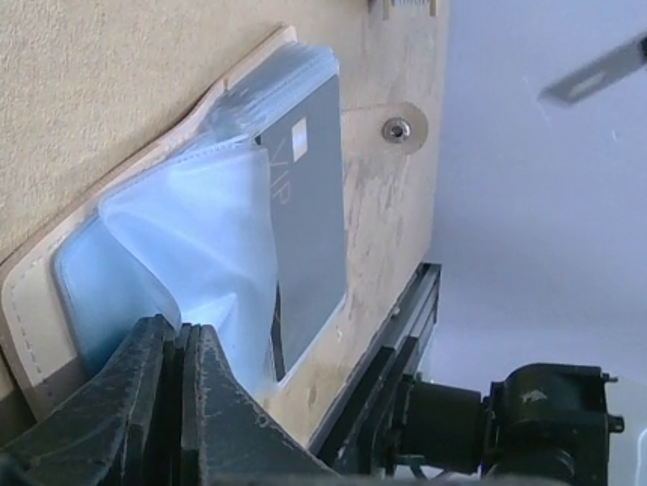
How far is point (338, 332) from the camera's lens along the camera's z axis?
0.361 m

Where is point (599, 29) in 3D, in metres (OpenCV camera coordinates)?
(0.274, -0.216, 0.706)

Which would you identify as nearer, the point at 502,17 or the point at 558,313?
the point at 502,17

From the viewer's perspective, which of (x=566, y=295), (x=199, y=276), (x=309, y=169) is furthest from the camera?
(x=566, y=295)

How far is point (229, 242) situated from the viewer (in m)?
0.168

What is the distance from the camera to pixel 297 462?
7.6cm

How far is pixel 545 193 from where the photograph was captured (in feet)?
2.474

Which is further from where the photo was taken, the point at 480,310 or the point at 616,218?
the point at 480,310

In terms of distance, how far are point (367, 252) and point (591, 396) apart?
0.195 meters

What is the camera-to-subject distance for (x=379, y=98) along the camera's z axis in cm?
40.0

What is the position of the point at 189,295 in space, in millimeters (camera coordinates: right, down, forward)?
(-33, 13, 156)

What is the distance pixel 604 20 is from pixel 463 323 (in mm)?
357

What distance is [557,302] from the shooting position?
77.6 cm

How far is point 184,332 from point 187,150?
1.81 inches

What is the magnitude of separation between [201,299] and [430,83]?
1.612ft

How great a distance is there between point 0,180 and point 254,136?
0.076m

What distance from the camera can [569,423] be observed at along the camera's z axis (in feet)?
1.533

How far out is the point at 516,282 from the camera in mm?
784

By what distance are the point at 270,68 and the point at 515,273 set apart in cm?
63.7

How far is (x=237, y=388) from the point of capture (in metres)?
0.099

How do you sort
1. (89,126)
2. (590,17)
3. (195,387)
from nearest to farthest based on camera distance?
1. (195,387)
2. (89,126)
3. (590,17)

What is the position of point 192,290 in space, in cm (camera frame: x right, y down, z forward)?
(-3.2, 1.2, 15.7)

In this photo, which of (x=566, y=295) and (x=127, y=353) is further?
(x=566, y=295)
